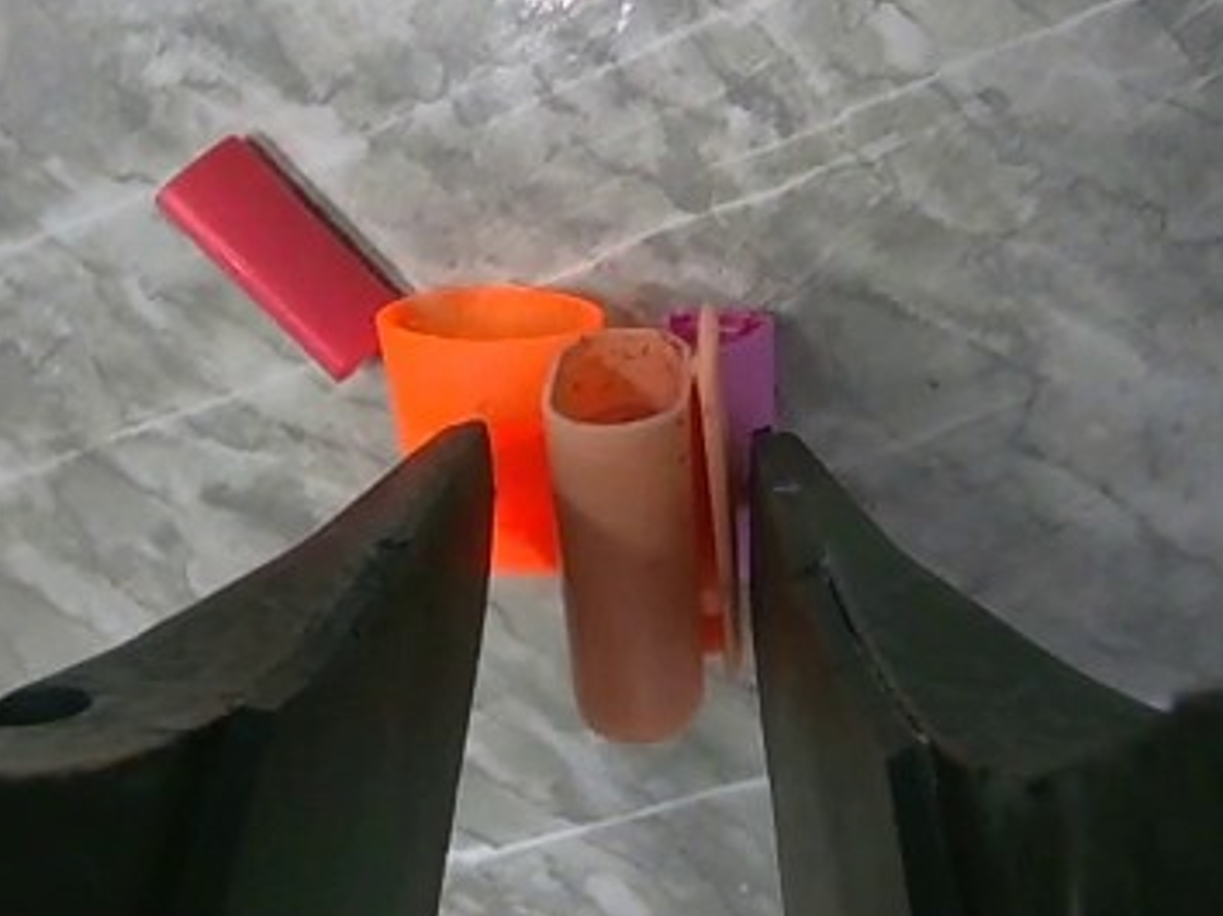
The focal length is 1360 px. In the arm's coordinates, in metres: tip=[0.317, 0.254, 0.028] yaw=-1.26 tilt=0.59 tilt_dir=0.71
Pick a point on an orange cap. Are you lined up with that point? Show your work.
Orange cap: at (471, 354)
Going straight down, the gripper lands at: (612, 461)
Gap right in the picture ≈ -0.015 m
Gap up in the picture ≈ 0.011 m
Picture right, in the arm's axes = (cos(yaw), sin(yaw)) = (cos(-1.26), sin(-1.26)) = (0.306, -0.952)
Picture up, in the arm's axes = (-sin(yaw), cos(yaw)) = (0.952, 0.306)
Move = gap right × picture right + gap up × picture up = -0.015 × (0.306, -0.952) + 0.011 × (0.952, 0.306) = (0.006, 0.018) m
Goal = tip + move = (0.317, 0.254) + (0.006, 0.018) = (0.323, 0.272) m
Length of the move = √(0.006² + 0.018²) = 0.019 m
Lined up (within 0.02 m)? 0.019 < 0.02, so yes
